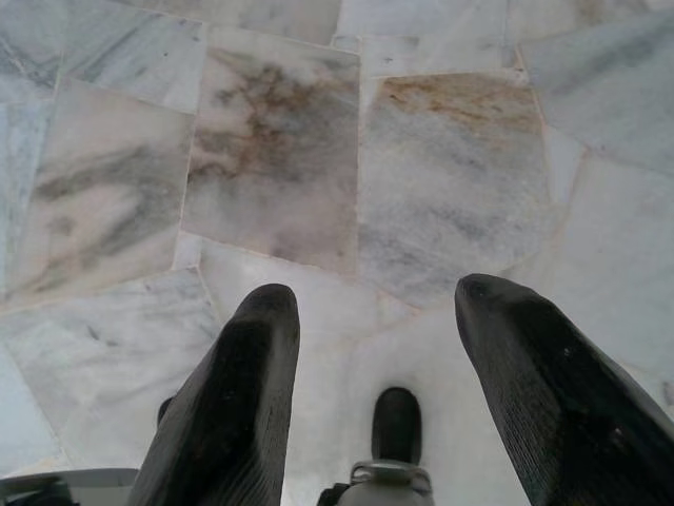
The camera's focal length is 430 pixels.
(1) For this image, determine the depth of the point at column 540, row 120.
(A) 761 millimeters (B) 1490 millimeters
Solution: A
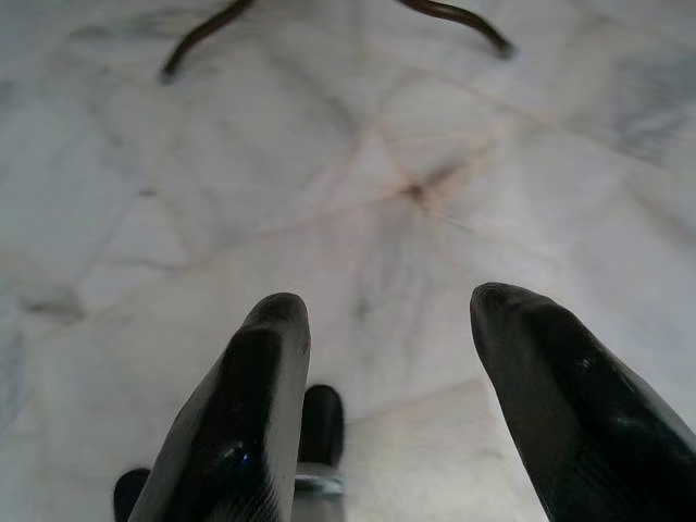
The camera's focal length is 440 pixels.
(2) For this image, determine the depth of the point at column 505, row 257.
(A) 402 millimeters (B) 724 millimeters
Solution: B
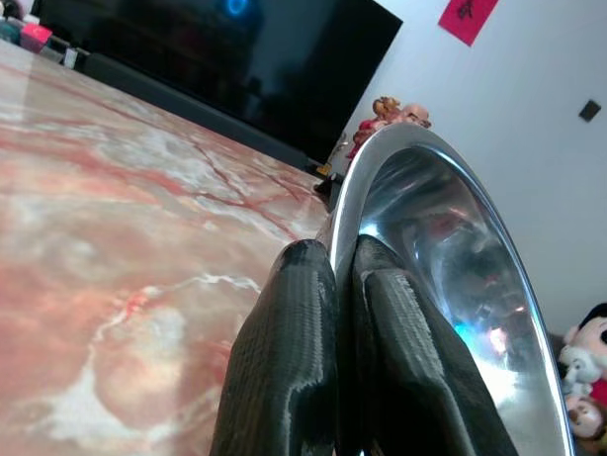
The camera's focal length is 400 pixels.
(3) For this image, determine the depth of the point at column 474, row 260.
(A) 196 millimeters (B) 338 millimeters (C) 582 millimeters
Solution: A
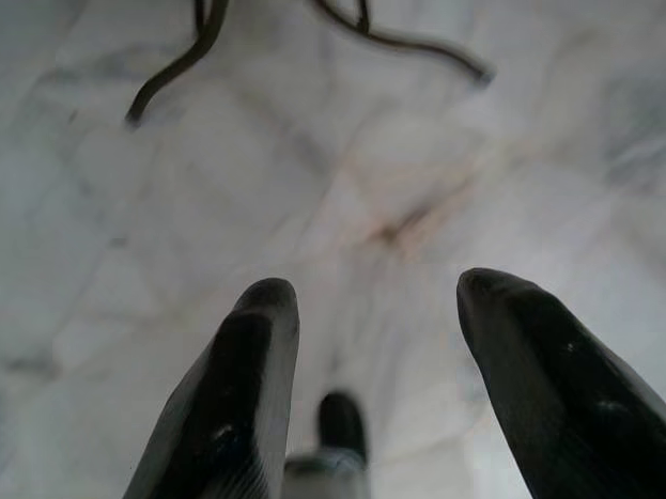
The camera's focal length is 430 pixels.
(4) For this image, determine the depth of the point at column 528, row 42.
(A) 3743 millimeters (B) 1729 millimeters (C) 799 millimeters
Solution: C
